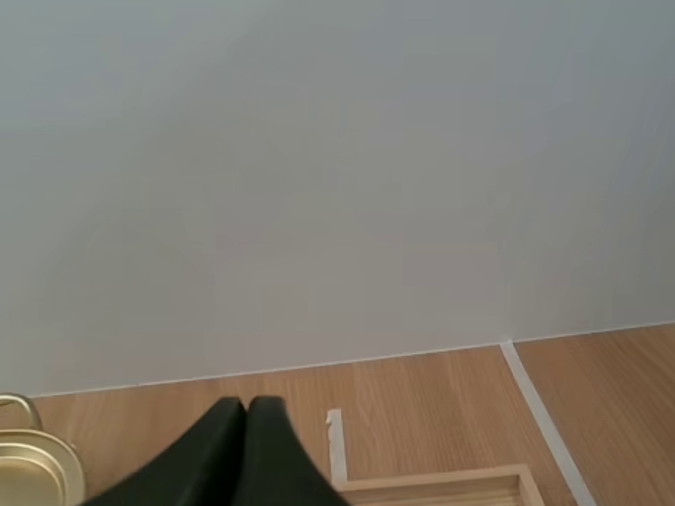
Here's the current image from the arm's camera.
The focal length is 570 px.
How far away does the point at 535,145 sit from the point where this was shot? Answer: 16.5 in
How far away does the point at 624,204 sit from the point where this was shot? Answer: 18.0 in
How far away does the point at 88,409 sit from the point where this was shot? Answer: 20.0 in
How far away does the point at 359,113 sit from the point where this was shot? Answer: 15.6 in
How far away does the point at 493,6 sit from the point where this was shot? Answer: 14.3 in
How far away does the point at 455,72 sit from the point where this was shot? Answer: 15.2 in
